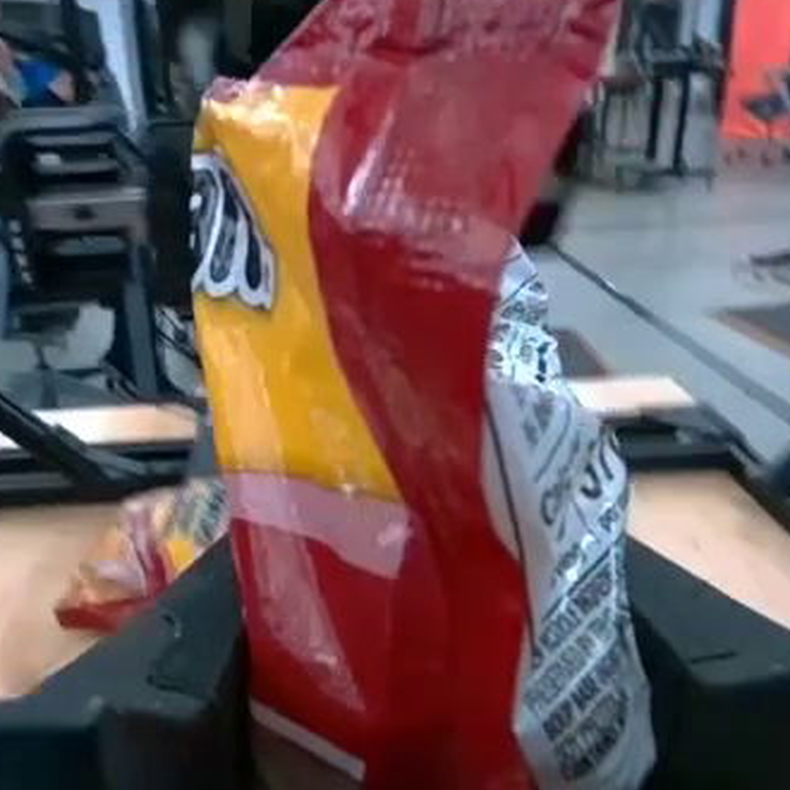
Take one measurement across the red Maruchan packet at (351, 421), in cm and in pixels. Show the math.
Real size ≈ 3.4 cm
Edge pixels: (215, 427), (584, 411)
Size in the image = sqrt((584 - 215)^2 + (427 - 411)^2) = 369 px
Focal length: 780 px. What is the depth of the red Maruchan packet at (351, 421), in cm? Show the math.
Distance from the camera = focal length * real size / size in the image = 780 * 3.4 / 369 = 7.2 cm
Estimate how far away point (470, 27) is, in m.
0.067
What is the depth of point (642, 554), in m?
0.083
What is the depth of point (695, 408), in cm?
68.8
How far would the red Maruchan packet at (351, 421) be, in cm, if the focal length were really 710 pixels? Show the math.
Distance from the camera = focal length * real size / size in the image = 710 * 3.4 / 369 = 6.5 cm
